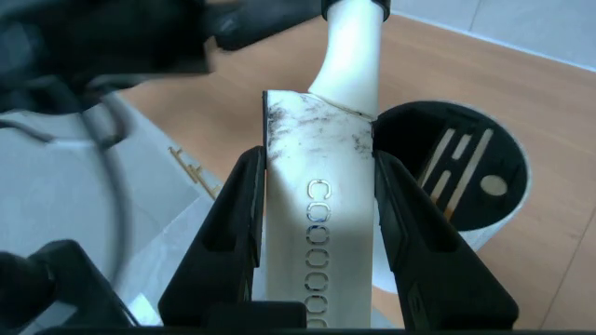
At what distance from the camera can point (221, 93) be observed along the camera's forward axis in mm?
687

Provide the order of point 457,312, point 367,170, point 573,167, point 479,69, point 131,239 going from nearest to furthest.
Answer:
point 457,312
point 367,170
point 573,167
point 479,69
point 131,239

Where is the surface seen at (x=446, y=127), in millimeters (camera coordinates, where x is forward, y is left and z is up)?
(289, -144, 36)

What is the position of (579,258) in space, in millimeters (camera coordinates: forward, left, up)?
(378, -358, -119)

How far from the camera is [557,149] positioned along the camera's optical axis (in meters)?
0.470

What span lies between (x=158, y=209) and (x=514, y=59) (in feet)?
4.227

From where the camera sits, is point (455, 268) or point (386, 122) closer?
point (455, 268)

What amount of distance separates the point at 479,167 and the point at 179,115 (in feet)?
1.942

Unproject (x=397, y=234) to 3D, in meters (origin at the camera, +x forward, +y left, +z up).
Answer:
(0.094, -0.031, -0.022)

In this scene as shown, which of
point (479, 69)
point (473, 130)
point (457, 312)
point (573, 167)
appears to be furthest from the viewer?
point (479, 69)

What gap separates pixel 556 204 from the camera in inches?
16.59

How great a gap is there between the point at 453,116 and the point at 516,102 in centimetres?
34.9

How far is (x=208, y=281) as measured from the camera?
7.2 centimetres

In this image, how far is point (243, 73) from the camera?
28.20 inches

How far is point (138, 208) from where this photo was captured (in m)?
1.203

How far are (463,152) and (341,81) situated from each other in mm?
200

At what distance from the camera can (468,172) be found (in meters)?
0.261

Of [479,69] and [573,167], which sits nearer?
[573,167]

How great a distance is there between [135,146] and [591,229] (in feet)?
3.875

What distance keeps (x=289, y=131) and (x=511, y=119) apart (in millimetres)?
543

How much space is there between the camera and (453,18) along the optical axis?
663 mm

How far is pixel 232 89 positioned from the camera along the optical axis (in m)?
0.689
